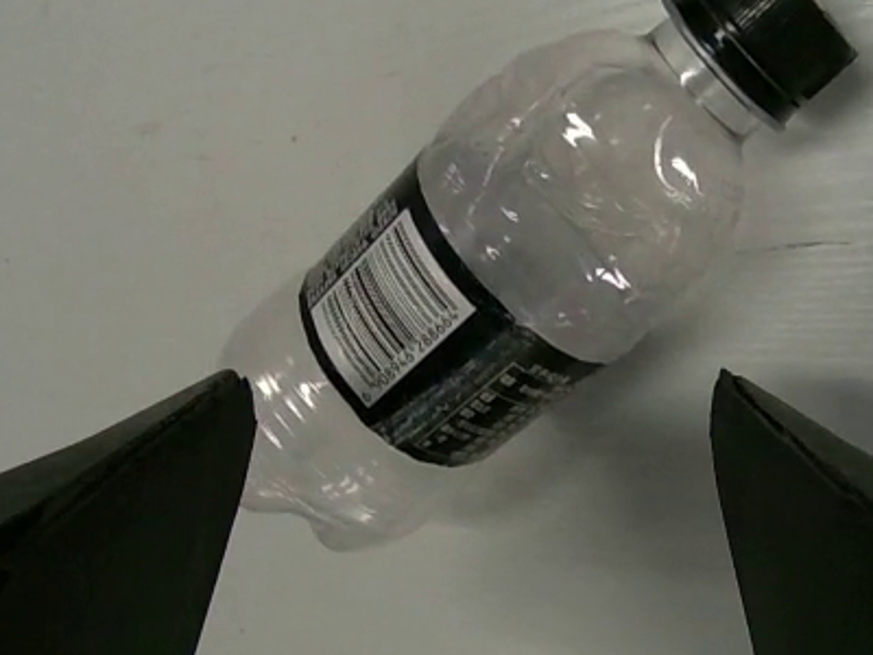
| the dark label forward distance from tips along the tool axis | 1.3 cm. |
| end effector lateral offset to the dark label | Left by 1.3 cm. |
